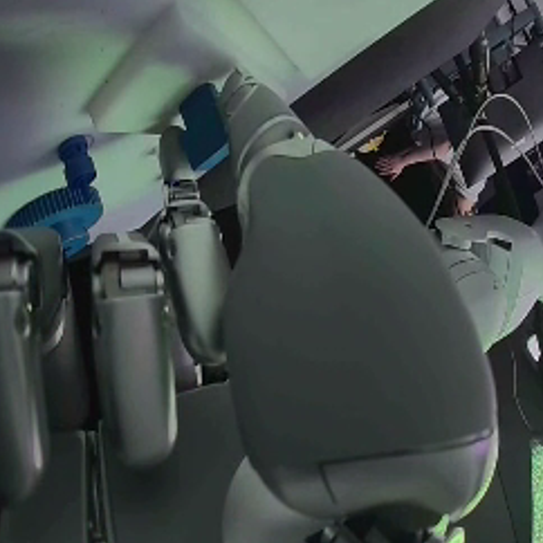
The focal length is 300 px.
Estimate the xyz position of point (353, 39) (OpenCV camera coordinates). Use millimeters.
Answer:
(53, -113, 159)

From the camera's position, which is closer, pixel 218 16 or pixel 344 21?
pixel 218 16

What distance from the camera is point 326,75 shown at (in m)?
0.206

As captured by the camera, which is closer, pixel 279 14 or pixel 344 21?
pixel 279 14

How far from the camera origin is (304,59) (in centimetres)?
14.9

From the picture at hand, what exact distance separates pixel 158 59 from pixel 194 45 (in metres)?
0.014

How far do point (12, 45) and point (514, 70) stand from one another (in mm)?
1581

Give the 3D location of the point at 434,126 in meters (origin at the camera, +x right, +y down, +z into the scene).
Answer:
(0.784, -0.519, 1.250)

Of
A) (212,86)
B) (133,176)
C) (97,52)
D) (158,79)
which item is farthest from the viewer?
(133,176)

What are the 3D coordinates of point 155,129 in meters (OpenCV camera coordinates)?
(-0.054, -0.052, 0.128)

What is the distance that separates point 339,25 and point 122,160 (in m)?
0.135

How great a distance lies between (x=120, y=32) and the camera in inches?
2.83

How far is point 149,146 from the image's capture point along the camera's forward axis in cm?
16.0

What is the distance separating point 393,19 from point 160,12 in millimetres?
161

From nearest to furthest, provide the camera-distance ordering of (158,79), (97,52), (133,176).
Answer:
(97,52)
(158,79)
(133,176)

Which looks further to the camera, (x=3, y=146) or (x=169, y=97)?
(x=169, y=97)

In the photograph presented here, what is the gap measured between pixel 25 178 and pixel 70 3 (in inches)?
3.26

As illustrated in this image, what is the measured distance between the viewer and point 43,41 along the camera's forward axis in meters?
0.056

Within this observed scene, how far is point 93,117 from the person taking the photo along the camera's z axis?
0.095 metres

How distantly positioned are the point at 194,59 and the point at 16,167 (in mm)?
83

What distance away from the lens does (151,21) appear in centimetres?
7.6

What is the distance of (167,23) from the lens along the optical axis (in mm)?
78

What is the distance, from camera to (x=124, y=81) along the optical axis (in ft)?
0.288
